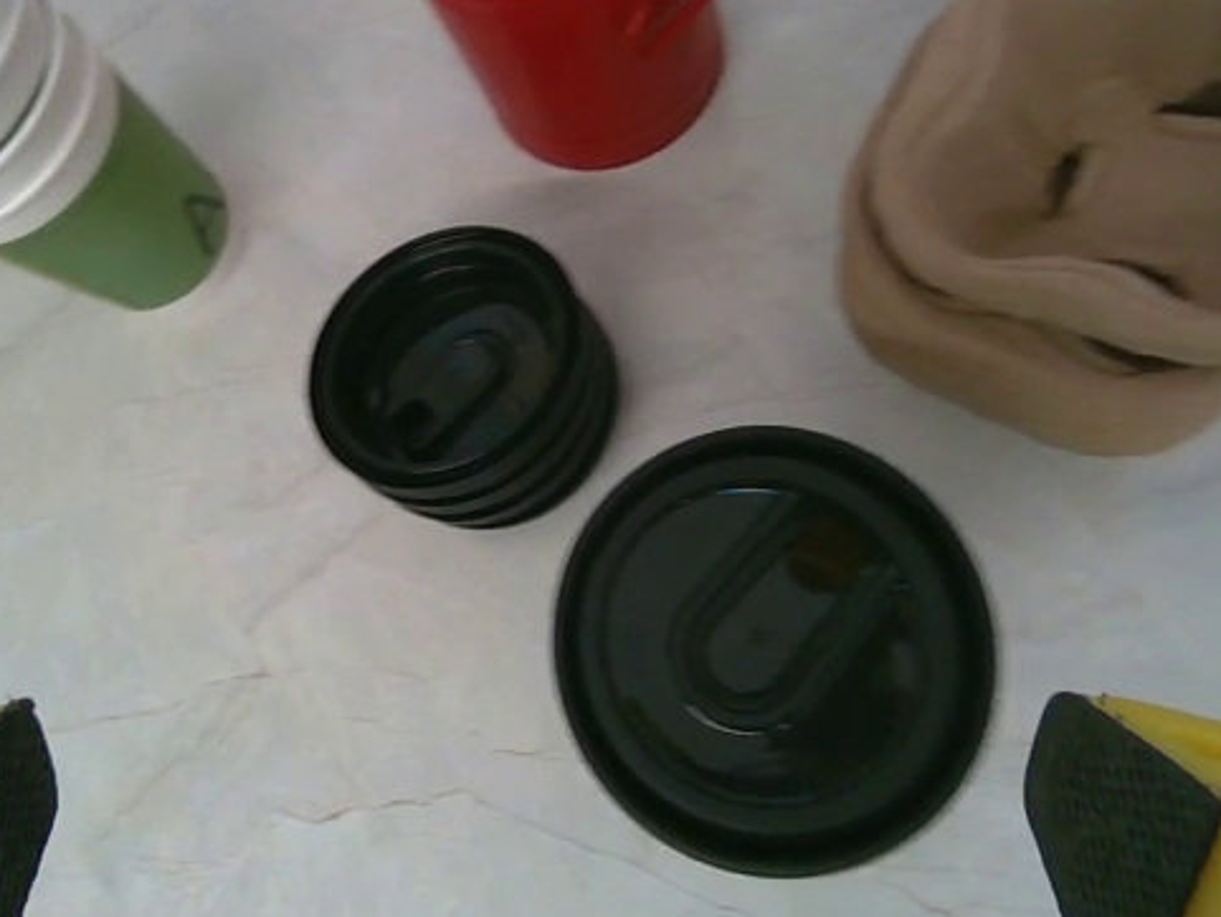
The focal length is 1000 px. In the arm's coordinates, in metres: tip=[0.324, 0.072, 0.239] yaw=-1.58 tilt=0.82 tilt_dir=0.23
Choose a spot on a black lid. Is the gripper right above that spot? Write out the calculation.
Black lid: pixel (778, 647)
Spot straight below the gripper: (673, 738)
Offset right in the picture ≈ 0.021 m
Offset up in the picture ≈ 0.016 m
Picture right, in the arm's axes = (cos(yaw), sin(yaw)) = (cos(-1.58), sin(-1.58)) = (-0.009, -1.000)
Picture up, in the arm's axes = (-sin(yaw), cos(yaw)) = (1.000, -0.009)
Move = offset right * picture right + offset up * picture up = 0.021 * (-0.009, -1.000) + 0.016 * (1.000, -0.009) = (0.016, -0.021) m
Target = tip + move = (0.324, 0.072) + (0.016, -0.021) = (0.340, 0.051) m
Length of the move = sqrt(0.016^2 + (-0.021)^2) = 0.026 m
Lined up (within 0.02 m)? 0.026 >= 0.02, so no
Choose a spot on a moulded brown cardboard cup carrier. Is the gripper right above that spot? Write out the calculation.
Moulded brown cardboard cup carrier: pixel (1100, 236)
Spot straight below the gripper: (673, 738)
Offset right in the picture ≈ 0.104 m
Offset up in the picture ≈ 0.113 m
Picture right, in the arm's axes = (cos(yaw), sin(yaw)) = (cos(-1.58), sin(-1.58)) = (-0.009, -1.000)
Picture up, in the arm's axes = (-sin(yaw), cos(yaw)) = (1.000, -0.009)
Move = offset right * picture right + offset up * picture up = 0.104 * (-0.009, -1.000) + 0.113 * (1.000, -0.009) = (0.112, -0.105) m
Target = tip + move = (0.324, 0.072) + (0.112, -0.105) = (0.436, -0.033) m
Length of the move = sqrt(0.112^2 + (-0.105)^2) = 0.154 m
Lined up (within 0.02 m)? 0.154 >= 0.02, so no
